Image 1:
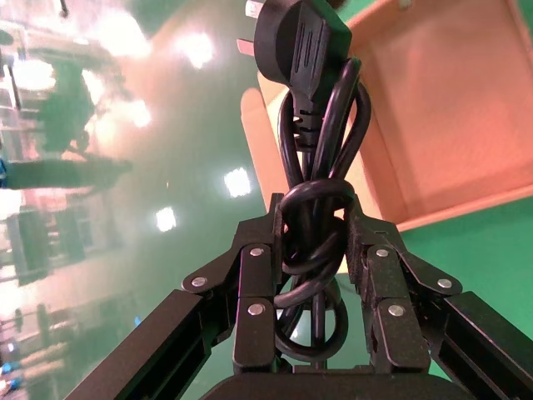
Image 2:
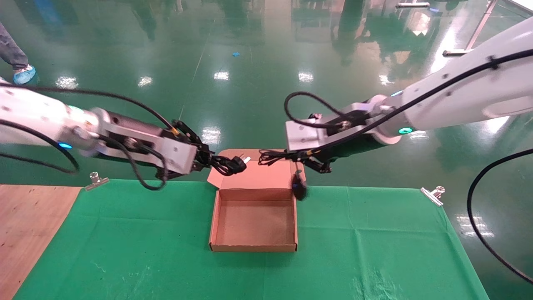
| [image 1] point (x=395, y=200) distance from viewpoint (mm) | 439 |
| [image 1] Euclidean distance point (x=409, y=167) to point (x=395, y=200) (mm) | 45 |
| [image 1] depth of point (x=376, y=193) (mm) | 418 |
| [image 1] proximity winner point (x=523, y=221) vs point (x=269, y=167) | point (x=523, y=221) |
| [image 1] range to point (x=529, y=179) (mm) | 351 |
